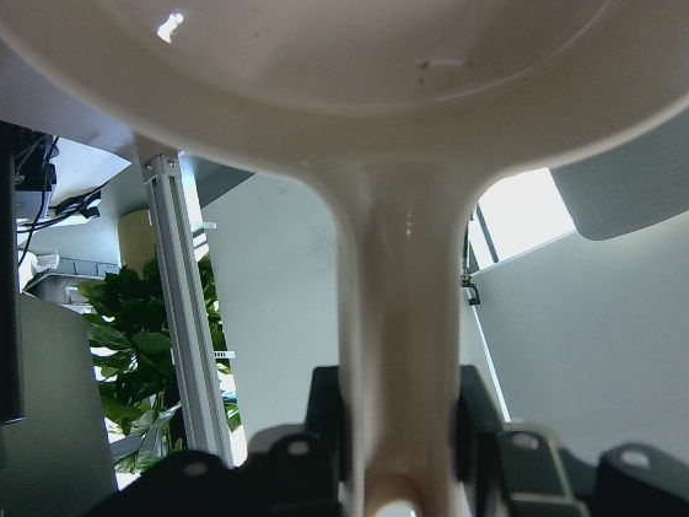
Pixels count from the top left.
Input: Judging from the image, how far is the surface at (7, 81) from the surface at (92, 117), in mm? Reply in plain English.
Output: From the surface at (7, 81) to the surface at (92, 117) it is 85 mm.
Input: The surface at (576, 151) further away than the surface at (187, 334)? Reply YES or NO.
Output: NO
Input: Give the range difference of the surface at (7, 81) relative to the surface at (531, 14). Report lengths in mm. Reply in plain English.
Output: The surface at (7, 81) is farther from the camera than the surface at (531, 14) by 312 mm.
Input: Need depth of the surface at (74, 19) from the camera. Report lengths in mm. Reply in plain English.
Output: Measured from the camera, the surface at (74, 19) is 149 mm away.
